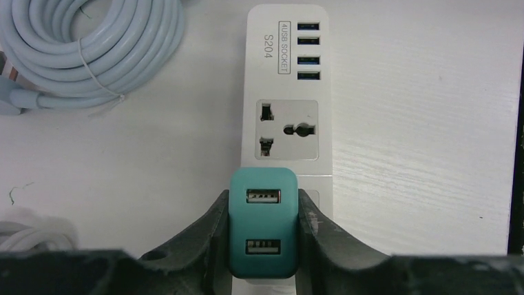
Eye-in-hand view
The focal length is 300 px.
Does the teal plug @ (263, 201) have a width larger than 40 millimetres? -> no
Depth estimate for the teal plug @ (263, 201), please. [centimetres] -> 10.8 centimetres
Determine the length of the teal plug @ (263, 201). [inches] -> 1.5 inches
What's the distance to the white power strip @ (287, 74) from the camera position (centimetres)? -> 16.8 centimetres
